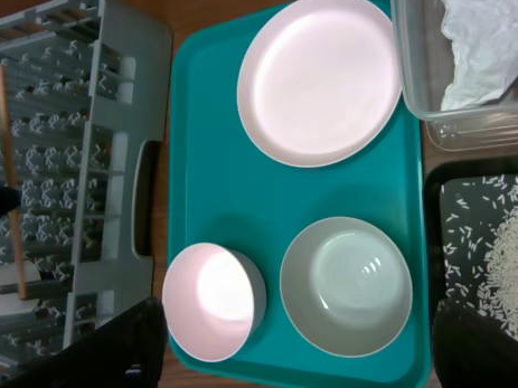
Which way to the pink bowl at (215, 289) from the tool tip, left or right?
left
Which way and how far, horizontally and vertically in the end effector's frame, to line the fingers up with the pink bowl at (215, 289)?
left by 9.7 cm, down by 21.1 cm
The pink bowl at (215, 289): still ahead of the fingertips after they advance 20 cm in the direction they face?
yes
